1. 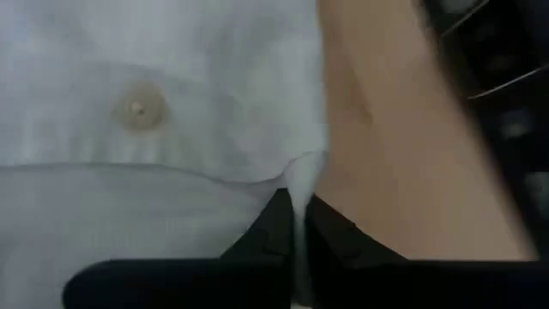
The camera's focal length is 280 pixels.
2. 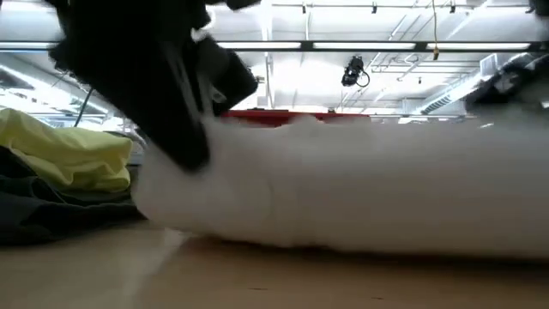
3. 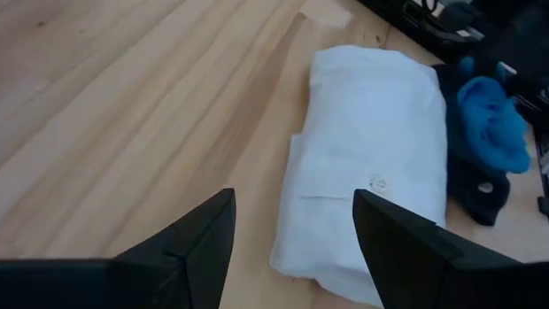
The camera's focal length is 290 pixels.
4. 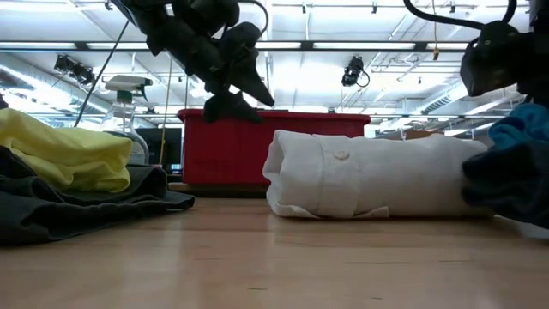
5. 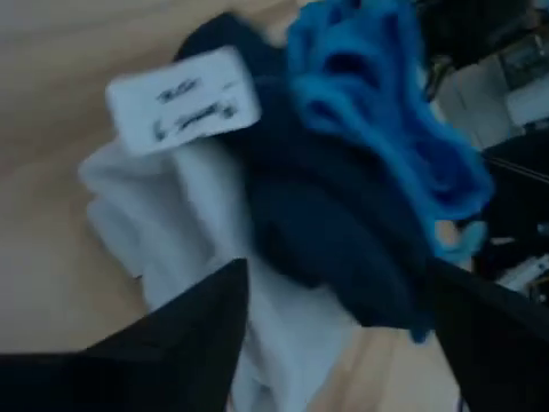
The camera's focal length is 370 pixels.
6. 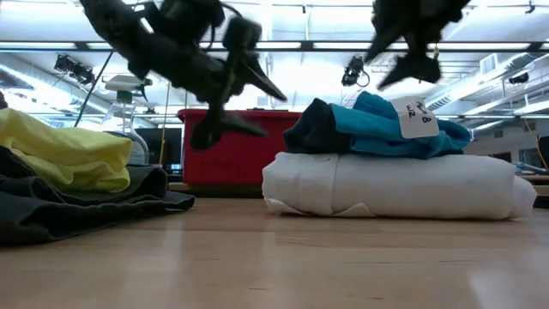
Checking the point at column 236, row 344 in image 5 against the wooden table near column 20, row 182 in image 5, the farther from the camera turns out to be the wooden table near column 20, row 182 in image 5.
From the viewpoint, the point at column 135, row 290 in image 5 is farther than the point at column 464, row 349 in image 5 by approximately 5 inches.
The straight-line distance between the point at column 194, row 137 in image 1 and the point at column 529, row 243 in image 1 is 7 inches.
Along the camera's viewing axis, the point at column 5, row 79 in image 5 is 7 inches out.
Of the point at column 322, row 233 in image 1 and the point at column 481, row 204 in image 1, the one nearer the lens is the point at column 322, row 233 in image 1.
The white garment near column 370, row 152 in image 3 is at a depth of 9 inches.
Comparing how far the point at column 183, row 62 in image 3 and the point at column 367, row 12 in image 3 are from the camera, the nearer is the point at column 183, row 62 in image 3.
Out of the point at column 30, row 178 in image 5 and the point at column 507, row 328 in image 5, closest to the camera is the point at column 507, row 328 in image 5.
